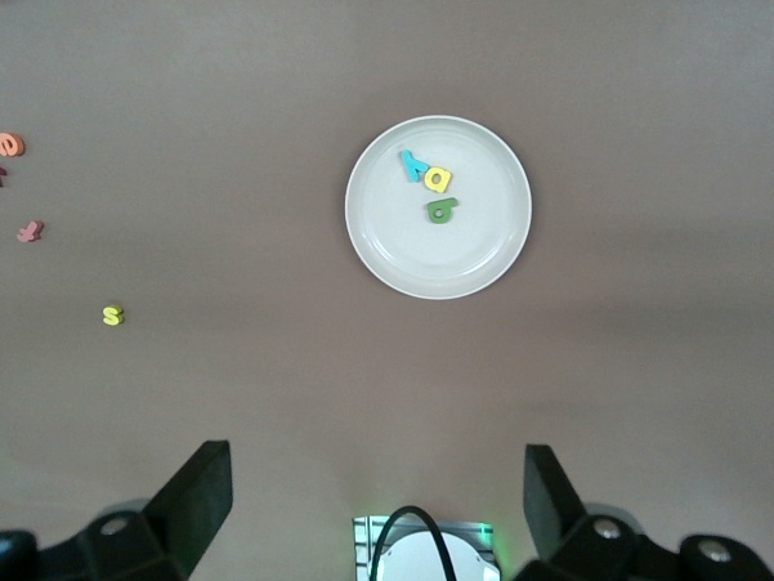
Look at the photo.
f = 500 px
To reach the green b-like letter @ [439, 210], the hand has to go right.
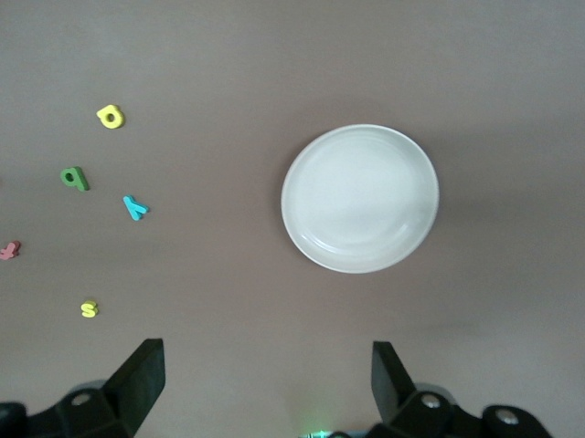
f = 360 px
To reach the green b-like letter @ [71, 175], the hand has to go left.
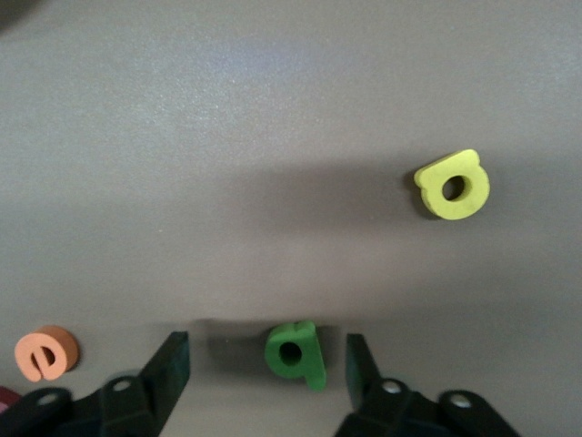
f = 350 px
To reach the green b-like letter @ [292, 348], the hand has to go right.
